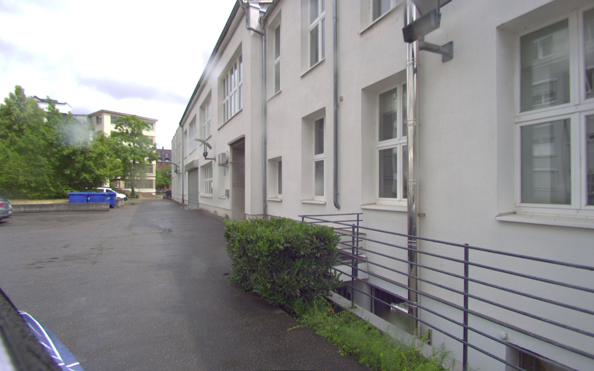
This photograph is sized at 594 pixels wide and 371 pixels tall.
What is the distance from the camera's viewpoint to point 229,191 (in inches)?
566

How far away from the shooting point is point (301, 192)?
9.06 meters

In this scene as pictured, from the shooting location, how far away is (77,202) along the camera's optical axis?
1977cm

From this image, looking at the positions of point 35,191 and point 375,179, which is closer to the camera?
point 375,179

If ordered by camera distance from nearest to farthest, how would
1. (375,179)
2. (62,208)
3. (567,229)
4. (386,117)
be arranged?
(567,229) < (375,179) < (386,117) < (62,208)

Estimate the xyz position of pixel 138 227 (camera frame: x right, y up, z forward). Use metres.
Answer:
(-6.08, -1.66, 12.22)

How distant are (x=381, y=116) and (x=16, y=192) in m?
31.0

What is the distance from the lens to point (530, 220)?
3.64 m

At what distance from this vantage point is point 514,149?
4.07 meters

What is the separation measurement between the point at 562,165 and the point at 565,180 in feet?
0.58

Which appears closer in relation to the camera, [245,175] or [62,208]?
[245,175]

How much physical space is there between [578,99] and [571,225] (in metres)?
1.43

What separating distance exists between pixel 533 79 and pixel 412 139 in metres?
1.94

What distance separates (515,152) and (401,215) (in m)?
1.97

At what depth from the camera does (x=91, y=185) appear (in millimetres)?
30225

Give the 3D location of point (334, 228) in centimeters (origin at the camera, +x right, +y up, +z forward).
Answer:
(102, -105, 751)

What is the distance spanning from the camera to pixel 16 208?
1842 centimetres

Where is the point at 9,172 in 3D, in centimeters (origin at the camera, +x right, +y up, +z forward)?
(-2279, 93, 2484)

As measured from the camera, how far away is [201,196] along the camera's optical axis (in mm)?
22180

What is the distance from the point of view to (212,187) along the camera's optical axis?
2051cm

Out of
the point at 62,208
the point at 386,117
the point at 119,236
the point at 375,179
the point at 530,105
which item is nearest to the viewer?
the point at 530,105

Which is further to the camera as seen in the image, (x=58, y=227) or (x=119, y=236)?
(x=58, y=227)

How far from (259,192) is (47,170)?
2402 cm
